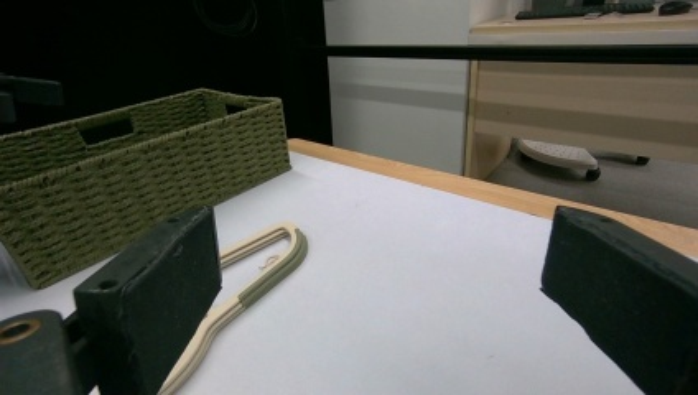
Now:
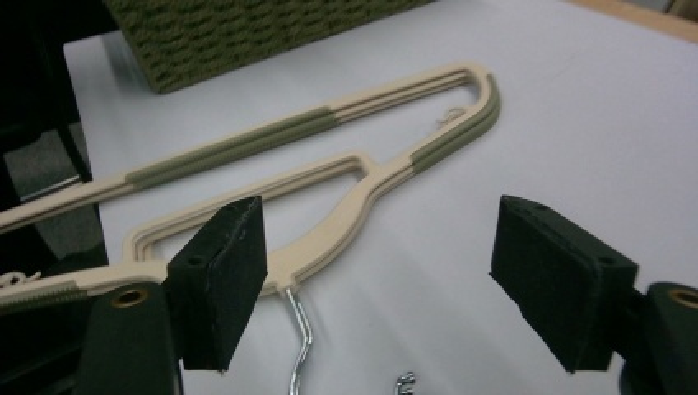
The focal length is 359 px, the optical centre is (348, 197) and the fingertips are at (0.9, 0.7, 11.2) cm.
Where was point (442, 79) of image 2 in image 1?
[267, 237]
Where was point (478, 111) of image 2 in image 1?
[287, 255]
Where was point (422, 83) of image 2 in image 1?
[252, 242]
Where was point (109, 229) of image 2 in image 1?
out of view
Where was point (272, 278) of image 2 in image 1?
out of view
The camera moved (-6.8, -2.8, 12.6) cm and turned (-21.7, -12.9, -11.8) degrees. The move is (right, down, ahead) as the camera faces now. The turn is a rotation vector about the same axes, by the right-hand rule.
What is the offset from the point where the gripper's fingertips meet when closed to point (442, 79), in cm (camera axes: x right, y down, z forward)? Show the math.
In image 1: (267, 237)
Lens distortion: small
Without the rotation = (267, 237) rotated by (21.7, 12.9, 11.8) degrees = (356, 90)
Disparity in x = 356 − 442 = -86 px
Pixels from centre = 356 − 348 = 8 px
Depth = (focal length × move right − pixels from centre × move ahead) / disparity = (359 × (-6.8) − 8 × 12.6) / (-86) = (-2441.2 − 100.8) / (-86) = -2542 / (-86) = 29.6 cm
Right of the camera = (x − centre x) × depth / focal length = (442 − 348) × 29.6 / 359 = 7.8 cm
Down from the camera = (y − centre y) × depth / focal length = (79 − 197) × 29.6 / 359 = -9.7 cm
From the fingertips = (right, down, depth) − fingertips = (7.8, -9.7, 29.6) − (0.9, 0.7, 11.2) = (6.9, -10.4, 18.4) cm
Between the fingers? no
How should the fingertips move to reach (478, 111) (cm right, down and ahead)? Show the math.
In image 1: (287, 255)
Lens distortion: small
Without the rotation = (287, 255) rotated by (21.7, 12.9, 11.8) degrees = (372, 112)
Disparity in x = 372 − 478 = -106 px
Pixels from centre = 372 − 348 = 24 px
Depth = (focal length × move right − pixels from centre × move ahead) / disparity = (359 × (-6.8) − 24 × 12.6) / (-106) = (-2441.2 − 302.4) / (-106) = -2743.6 / (-106) = 25.9 cm
Right of the camera = (x − centre x) × depth / focal length = (478 − 348) × 25.9 / 359 = 9.4 cm
Down from the camera = (y − centre y) × depth / focal length = (111 − 197) × 25.9 / 359 = -6.2 cm
From the fingertips = (right, down, depth) − fingertips = (9.4, -6.2, 25.9) − (0.9, 0.7, 11.2) = (8.5, -6.9, 14.7) cm
Between the fingers? no
